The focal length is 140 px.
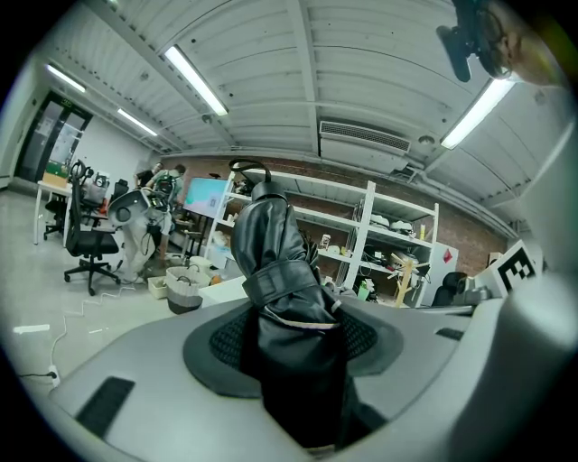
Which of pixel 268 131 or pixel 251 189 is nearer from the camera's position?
pixel 251 189

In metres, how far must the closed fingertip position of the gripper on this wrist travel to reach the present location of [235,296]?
0.519

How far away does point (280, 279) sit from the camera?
8.7 centimetres

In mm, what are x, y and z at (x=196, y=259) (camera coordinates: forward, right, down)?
(1687, -1339, 409)

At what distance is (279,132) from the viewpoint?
223.9 centimetres

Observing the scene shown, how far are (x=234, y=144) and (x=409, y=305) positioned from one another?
443.9 centimetres

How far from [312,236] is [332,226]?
36.4cm

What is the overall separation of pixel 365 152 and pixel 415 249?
63.45 inches

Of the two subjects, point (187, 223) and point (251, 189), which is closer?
point (251, 189)

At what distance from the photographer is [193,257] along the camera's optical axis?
1702mm

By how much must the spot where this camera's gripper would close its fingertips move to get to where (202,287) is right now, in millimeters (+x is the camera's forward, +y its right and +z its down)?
(1014, -856, 494)

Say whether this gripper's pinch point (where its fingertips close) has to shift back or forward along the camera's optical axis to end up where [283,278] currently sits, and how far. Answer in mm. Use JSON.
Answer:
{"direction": "back", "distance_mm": 22}

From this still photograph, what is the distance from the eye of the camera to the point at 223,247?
6.174 ft

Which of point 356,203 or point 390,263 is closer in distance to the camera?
point 390,263

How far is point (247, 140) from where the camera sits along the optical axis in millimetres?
2672

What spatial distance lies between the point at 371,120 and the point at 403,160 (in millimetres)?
719

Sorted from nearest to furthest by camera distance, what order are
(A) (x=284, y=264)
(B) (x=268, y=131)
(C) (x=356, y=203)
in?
(A) (x=284, y=264), (C) (x=356, y=203), (B) (x=268, y=131)

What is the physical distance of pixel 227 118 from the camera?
2.048m

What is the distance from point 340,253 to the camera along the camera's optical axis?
164.2 cm

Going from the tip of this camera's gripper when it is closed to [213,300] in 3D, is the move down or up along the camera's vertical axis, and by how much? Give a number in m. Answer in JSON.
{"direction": "down", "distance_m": 0.204}

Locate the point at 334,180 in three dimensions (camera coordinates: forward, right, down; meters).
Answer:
(2.250, 0.762, -0.872)

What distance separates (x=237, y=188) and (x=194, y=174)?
231.5 cm

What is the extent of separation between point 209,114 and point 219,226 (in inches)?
82.13

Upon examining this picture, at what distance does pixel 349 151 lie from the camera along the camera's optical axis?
180.3 cm

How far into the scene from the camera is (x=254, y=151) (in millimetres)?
2536

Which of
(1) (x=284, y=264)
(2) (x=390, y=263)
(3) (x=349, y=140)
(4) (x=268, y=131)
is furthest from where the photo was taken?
(4) (x=268, y=131)

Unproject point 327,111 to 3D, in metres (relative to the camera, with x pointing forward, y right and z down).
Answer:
(1.536, 0.514, -1.694)
